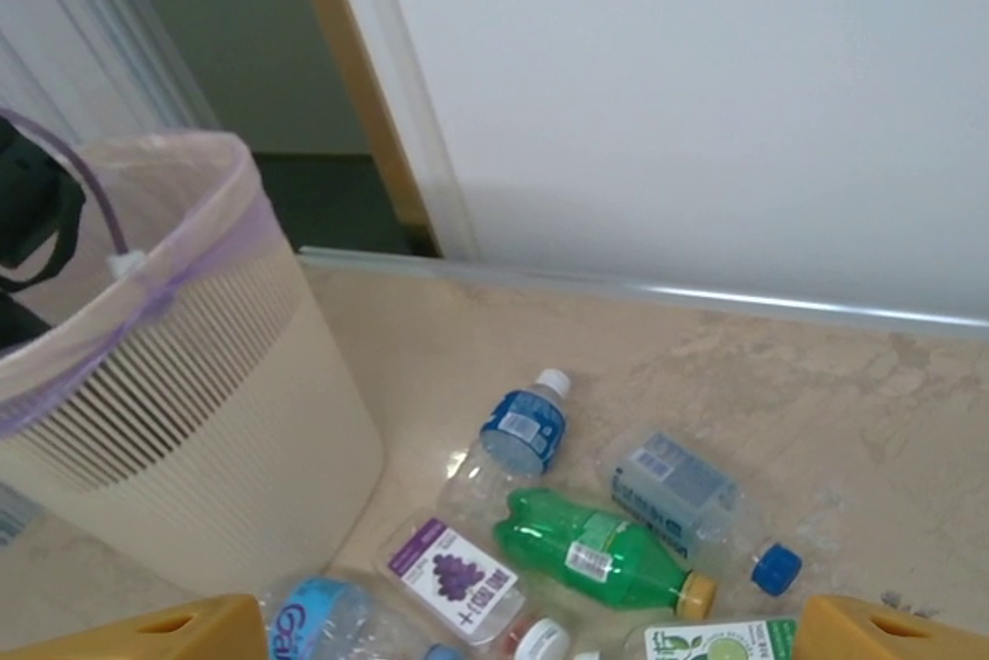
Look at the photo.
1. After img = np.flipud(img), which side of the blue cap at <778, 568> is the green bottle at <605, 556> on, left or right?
Left
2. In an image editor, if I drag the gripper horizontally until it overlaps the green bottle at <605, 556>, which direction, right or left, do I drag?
Right
